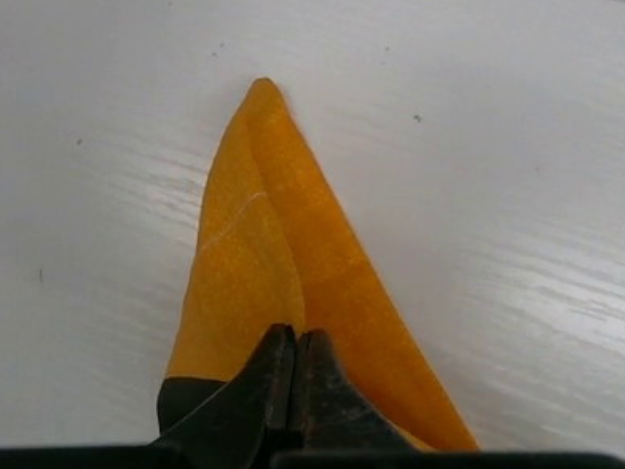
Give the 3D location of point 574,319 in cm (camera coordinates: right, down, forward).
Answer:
(7.9, 2.6, 18.4)

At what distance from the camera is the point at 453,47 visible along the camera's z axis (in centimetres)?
18.3

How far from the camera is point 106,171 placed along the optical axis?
0.628 feet

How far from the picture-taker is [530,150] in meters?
0.183

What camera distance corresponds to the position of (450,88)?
0.183 m

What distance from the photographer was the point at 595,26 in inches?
7.07

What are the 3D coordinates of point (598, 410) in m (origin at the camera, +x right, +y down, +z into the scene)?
(0.087, 0.054, 0.184)

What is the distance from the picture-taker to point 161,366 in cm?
19.3

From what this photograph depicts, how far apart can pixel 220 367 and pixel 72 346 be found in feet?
0.172

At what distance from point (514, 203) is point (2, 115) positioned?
0.157m

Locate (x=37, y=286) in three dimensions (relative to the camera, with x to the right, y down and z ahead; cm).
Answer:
(-8.6, 1.6, 19.5)

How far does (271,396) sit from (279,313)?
0.079 metres

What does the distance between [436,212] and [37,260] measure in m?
0.123

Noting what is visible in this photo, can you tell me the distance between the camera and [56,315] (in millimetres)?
195

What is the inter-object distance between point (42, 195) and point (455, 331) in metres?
0.133

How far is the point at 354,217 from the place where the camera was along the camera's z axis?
18.7 cm

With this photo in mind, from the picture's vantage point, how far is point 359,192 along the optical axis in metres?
0.187

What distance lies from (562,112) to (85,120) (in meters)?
0.142
